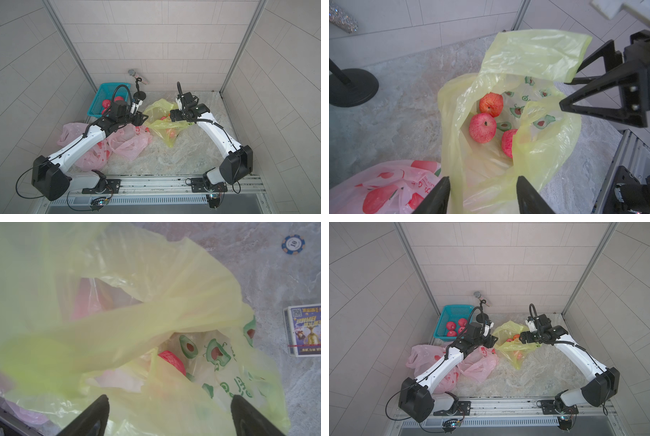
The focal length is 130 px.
To get my fingers lined up with the blue chip seen at (293,244), which way and how far do I move sideways? Answer in centimeters. No need to be exact.
26 right

wrist cam says up or down from the gripper axis for the blue chip seen at (293,244)?
up

How big is the gap between the gripper tips and the card box seen at (308,330)? Answer in centimeters. No need to be exact. Just the number.
30

Along the direction of approach, how far does the blue chip seen at (293,244) lie ahead of the tips? Answer in centimeters. No need to be exact. Just the number.
27

